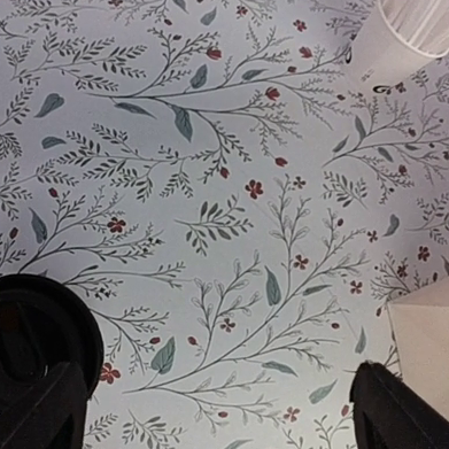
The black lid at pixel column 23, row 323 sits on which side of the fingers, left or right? Left
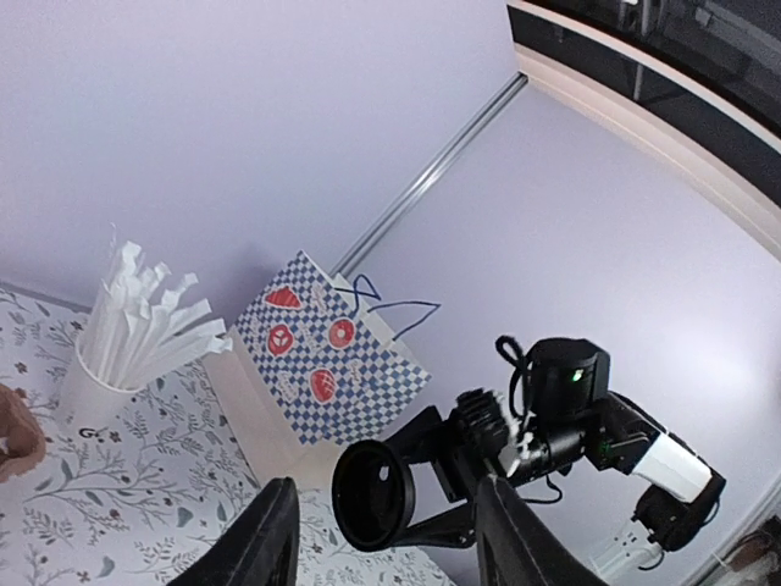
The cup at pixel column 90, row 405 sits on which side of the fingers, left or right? Left
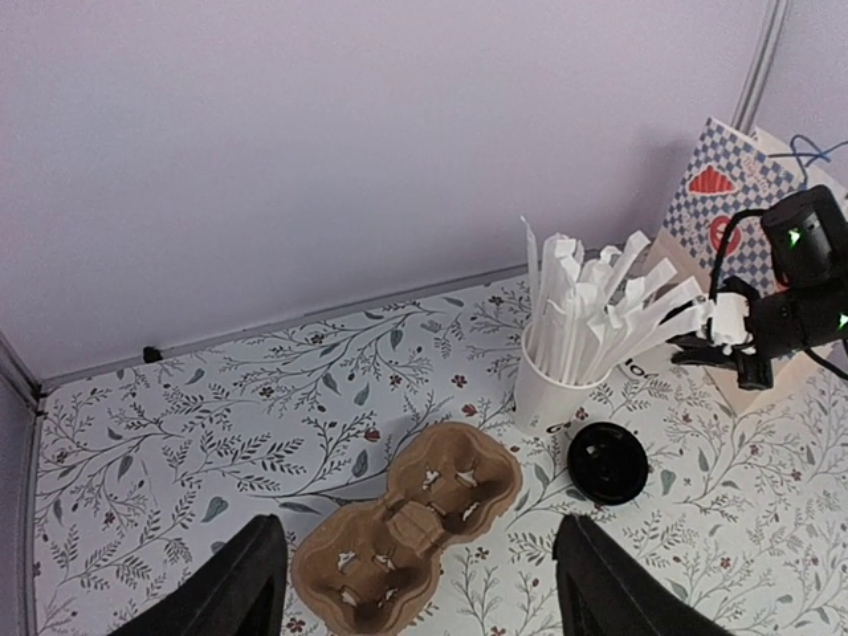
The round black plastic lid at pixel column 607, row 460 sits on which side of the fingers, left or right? Right
